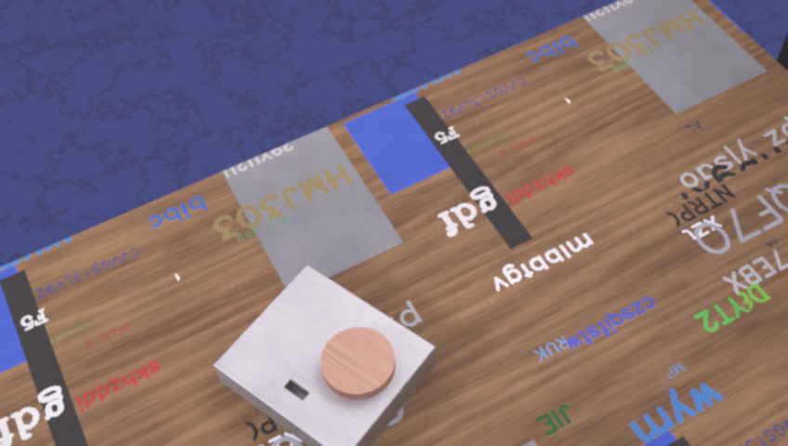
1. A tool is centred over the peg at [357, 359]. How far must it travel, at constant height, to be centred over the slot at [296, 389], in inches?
1.3
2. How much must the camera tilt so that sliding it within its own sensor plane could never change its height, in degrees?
35
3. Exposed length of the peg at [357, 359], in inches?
0.3
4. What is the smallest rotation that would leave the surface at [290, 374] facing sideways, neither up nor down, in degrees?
89
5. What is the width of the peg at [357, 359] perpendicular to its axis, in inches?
1.5
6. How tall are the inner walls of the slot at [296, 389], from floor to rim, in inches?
0.4
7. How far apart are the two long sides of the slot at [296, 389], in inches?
0.2
